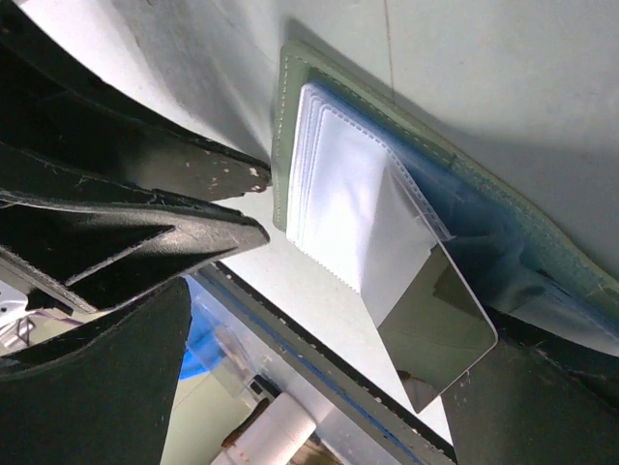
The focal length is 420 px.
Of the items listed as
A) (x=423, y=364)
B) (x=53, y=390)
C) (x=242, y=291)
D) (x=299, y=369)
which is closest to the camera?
(x=53, y=390)

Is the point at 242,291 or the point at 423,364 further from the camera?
the point at 242,291

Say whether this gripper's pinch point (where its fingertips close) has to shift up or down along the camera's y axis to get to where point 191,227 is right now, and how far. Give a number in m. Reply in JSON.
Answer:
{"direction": "up", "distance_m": 0.020}

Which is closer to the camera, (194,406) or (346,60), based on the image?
(346,60)

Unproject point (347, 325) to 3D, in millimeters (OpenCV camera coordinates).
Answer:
(23, 56, 250)

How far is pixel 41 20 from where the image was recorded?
0.951 ft

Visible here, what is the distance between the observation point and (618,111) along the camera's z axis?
0.235ft

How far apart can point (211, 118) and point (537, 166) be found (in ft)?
0.482

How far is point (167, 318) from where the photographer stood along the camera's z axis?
4.80 inches

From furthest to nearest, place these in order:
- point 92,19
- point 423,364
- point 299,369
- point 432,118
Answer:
point 299,369 > point 92,19 > point 423,364 > point 432,118

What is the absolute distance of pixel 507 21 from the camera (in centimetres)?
7.5

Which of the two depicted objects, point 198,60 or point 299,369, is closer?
point 198,60

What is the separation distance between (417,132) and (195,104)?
12.6cm

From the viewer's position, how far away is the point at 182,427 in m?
1.782

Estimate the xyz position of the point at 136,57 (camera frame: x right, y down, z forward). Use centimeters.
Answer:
(-8.8, -8.9, 21.1)

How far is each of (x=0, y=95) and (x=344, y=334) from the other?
0.212 m

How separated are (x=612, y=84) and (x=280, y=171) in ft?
0.380

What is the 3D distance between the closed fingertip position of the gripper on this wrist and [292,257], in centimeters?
9.1

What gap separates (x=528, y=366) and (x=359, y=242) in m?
0.077

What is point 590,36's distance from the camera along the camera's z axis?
0.222 ft

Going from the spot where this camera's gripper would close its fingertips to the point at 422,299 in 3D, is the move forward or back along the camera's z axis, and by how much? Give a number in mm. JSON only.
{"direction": "back", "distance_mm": 34}

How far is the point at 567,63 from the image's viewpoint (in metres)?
0.073

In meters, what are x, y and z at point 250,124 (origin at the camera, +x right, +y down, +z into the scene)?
(-0.024, -0.044, 0.170)

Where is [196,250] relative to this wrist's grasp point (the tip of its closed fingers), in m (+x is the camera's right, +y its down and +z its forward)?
(-0.044, -0.011, 0.017)

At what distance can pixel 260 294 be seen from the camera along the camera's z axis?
374 millimetres

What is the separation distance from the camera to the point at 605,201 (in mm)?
84

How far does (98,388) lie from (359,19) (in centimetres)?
9.9
